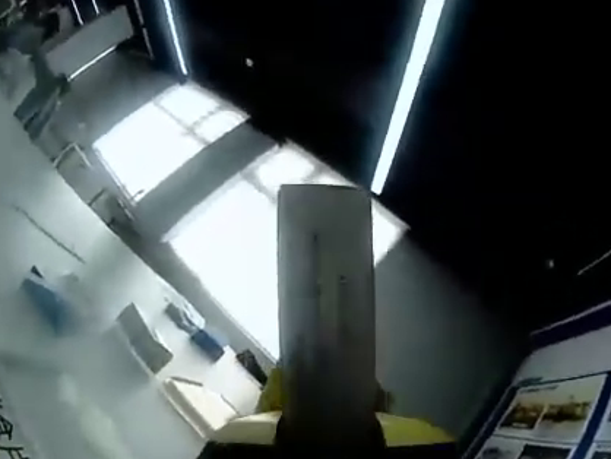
Where along the depth axis is the spot at pixel 426,84, counting from the camera? Answer in a sentence.
The distance from the camera to the spot at pixel 426,84 is 2.03 m.
From the camera, how far is the spot at pixel 158,123? Answer in a sentence.
Measured from the camera, the spot at pixel 158,123 is 3.86 m away.
Check whether the distance from the camera to the spot at pixel 310,354 exceeds 0.19 m. Answer yes or no.
No
What depth would a depth sensor at the camera report for the spot at pixel 564,353? Answer in a sentence.
The spot at pixel 564,353 appears at a camera distance of 1.46 m.
